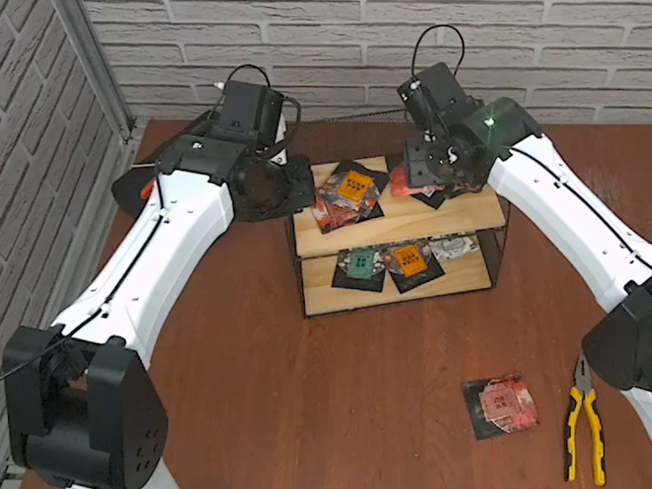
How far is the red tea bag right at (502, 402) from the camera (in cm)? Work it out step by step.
Edges: (471, 412), (534, 393)
Actual size ≈ 9.1 cm
Size in pixels = √((534 - 471)² + (412 - 393)²) = 66 px
Focal length ≈ 650 px
Distance from the camera = focal length × actual size / size in pixels = 650 × 9.1 / 66 = 89.6 cm
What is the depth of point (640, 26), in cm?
110.6
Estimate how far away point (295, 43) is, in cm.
113.0
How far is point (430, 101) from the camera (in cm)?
71.8
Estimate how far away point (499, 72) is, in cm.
117.7
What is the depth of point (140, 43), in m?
1.13
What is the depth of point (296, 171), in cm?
77.3
